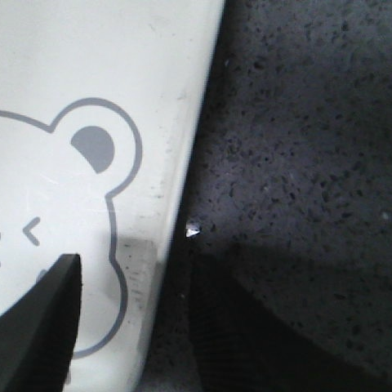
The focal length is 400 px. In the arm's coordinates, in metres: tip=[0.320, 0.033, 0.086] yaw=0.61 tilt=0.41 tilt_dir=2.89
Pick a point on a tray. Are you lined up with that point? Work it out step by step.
Tray: pixel (41, 82)
Spot straight below the gripper: (149, 273)
Offset right in the picture ≈ -0.043 m
Offset up in the picture ≈ 0.066 m
Picture right, in the arm's axes = (cos(yaw), sin(yaw)) = (cos(0.61), sin(0.61)) = (0.820, 0.573)
Picture up, in the arm's axes = (-sin(yaw), cos(yaw)) = (-0.573, 0.820)
Move = offset right · picture right + offset up · picture up = -0.043 · (0.820, 0.573) + 0.066 · (-0.573, 0.820) = (-0.073, 0.029) m
Target = tip + move = (0.320, 0.033) + (-0.073, 0.029) = (0.247, 0.062) m
Length of the move = √((-0.073)² + 0.029²) = 0.079 m
Lined up (within 0.02 m)? 0.079 ≥ 0.02, so no
